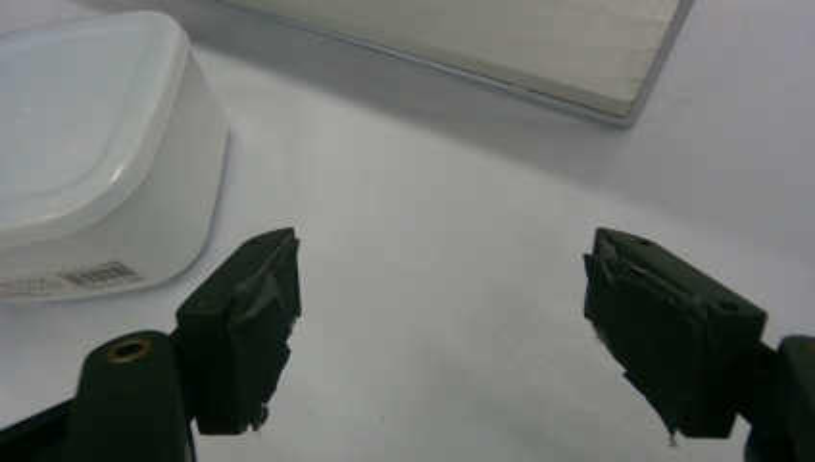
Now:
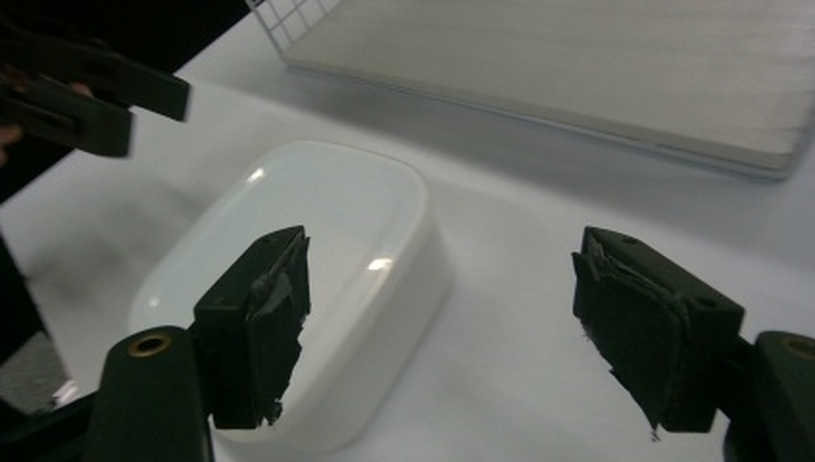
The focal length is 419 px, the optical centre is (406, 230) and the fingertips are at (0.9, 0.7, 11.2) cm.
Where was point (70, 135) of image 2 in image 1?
out of view
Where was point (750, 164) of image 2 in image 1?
[603, 110]
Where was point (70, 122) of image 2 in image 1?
out of view
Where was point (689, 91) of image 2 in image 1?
[558, 40]
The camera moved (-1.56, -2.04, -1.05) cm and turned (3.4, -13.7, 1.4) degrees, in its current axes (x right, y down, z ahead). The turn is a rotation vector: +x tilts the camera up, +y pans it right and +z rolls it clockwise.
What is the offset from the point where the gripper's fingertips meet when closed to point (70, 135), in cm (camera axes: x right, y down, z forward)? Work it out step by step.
In image 1: out of view, so can't triangulate
Estimated depth ≈ 19.1 cm
Right of the camera ≈ -15.5 cm
Down from the camera ≈ -4.4 cm
Offset = (right, down, depth) - fingertips = (-15.5, -4.4, 19.1) - (0.9, 0.7, 11.2) = (-16.4, -5.1, 7.9) cm
Between the fingers? no
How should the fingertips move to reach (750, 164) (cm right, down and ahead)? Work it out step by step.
In image 1: (603, 110)
Lens distortion: small
Corrected for the turn = (603, 110) rotated by (-3.4, 13.7, -1.4) degrees = (735, 113)
Disparity in y = 113 - 164 = -51 px
Pixels from centre = 113 - 230 = -117 px
Depth = (focal length · move down - pixels from centre · move ahead) / disparity = (419 · (-2.04) - (-117) · (-1.05)) / (-51) = (-854.76 - 122.85) / (-51) = -977.61 / (-51) = 19.2 cm
Right of the camera ≈ 15.9 cm
Down from the camera ≈ -3.1 cm
Offset = (right, down, depth) - fingertips = (15.9, -3.1, 19.2) - (0.9, 0.7, 11.2) = (15.0, -3.8, 8.0) cm
Between the fingers? no
